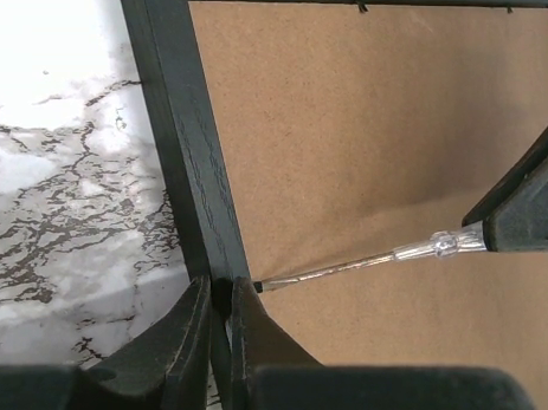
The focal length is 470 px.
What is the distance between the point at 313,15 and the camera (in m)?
0.188

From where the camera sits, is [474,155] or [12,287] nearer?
[12,287]

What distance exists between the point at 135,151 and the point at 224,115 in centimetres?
3.2

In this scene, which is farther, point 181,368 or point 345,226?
point 345,226

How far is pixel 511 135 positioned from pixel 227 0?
21.4cm

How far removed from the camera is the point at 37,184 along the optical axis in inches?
4.97

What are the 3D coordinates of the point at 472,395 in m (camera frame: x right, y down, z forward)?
(0.014, 0.013, 0.033)

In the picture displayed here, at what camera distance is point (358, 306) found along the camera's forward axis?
0.648 feet

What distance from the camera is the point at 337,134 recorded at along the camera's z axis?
193 millimetres

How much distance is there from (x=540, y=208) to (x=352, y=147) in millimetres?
73

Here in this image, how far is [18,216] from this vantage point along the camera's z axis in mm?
123

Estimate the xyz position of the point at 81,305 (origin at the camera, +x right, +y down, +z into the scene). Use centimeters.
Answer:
(-5.7, 3.0, 13.2)

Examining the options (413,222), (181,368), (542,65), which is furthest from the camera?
(542,65)

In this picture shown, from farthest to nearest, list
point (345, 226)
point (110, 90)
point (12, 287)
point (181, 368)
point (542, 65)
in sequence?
point (542, 65) > point (345, 226) > point (110, 90) > point (12, 287) > point (181, 368)

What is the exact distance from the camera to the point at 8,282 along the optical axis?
0.393 ft

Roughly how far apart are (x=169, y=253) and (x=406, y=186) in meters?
0.122

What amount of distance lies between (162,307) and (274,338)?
69mm

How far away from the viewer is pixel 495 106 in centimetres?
28.5

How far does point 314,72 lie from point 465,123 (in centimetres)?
11.6

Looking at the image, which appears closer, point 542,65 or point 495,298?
point 495,298

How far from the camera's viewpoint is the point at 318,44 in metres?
0.189

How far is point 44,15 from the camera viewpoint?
0.426 feet

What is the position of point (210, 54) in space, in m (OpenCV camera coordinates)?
(-0.021, -0.050, 0.156)
